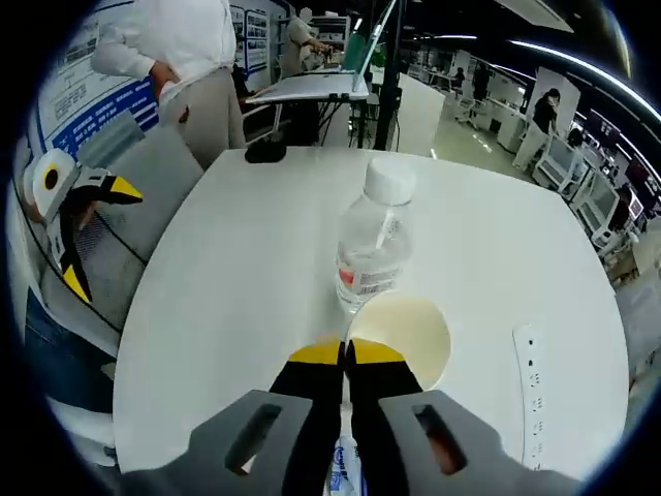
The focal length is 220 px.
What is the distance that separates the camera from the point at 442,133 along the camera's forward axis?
2848 mm

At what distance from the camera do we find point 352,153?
484 mm

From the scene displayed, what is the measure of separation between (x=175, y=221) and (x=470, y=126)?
4.958 meters

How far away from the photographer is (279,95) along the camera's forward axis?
0.378 meters

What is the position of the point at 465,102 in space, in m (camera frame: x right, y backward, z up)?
(2.471, -3.196, 2.790)

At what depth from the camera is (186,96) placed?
420mm

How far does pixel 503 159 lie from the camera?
2580mm

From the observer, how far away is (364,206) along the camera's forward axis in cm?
14.1

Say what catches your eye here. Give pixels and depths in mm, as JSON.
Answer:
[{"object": "bottle", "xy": [374, 248], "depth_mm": 145}, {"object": "cup", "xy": [405, 333], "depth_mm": 128}]

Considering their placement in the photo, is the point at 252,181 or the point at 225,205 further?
the point at 252,181

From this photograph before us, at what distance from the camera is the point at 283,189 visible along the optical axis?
1.250ft

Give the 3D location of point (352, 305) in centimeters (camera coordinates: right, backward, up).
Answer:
(1.1, -21.6, -6.5)

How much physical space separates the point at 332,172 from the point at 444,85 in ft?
17.313

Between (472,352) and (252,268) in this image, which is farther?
(252,268)

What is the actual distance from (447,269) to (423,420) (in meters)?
0.274

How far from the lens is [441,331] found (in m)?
0.126

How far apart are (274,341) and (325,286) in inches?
3.59

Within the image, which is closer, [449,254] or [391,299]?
[391,299]
